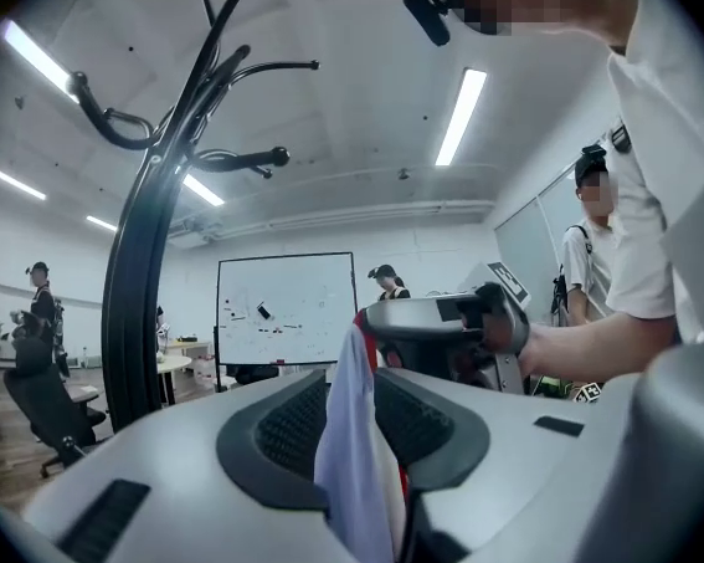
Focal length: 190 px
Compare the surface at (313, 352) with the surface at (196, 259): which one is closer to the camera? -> The surface at (313, 352) is nearer the lens.
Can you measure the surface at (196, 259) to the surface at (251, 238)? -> Just about 1.58 meters.
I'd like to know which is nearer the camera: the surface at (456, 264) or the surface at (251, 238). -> The surface at (456, 264).
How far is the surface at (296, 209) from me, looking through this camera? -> About 3.55 meters from the camera.
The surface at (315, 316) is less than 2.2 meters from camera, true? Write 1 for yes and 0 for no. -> 1
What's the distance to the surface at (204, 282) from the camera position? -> About 3.52 meters from the camera.
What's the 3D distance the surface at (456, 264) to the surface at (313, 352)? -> Roughly 2.92 meters.
